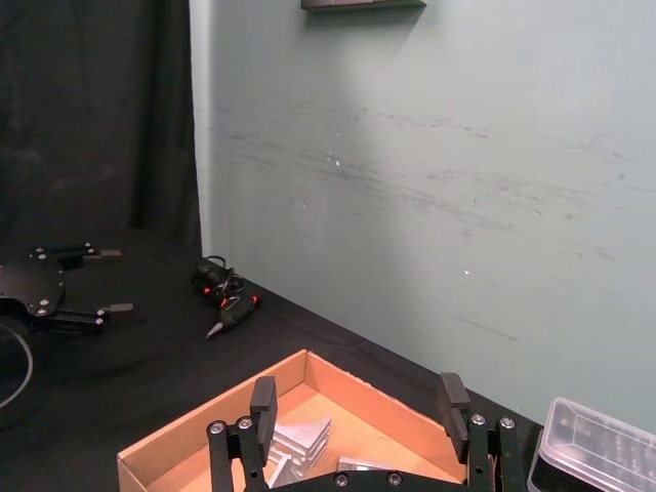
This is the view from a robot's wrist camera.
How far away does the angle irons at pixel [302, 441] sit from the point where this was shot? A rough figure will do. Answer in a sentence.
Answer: I'd say 317 mm.
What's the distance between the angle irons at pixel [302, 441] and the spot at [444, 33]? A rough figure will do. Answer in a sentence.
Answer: It comes to 651 mm.
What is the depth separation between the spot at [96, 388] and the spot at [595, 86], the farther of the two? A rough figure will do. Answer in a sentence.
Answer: Depth difference is 159 mm.
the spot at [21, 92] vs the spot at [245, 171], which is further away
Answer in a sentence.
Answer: The spot at [245, 171] is farther.
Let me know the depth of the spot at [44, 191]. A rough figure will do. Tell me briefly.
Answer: Maybe 776 mm.
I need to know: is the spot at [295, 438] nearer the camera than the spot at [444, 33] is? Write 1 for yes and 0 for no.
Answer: 1
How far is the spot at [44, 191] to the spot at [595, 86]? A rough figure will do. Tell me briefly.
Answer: Just about 950 mm.
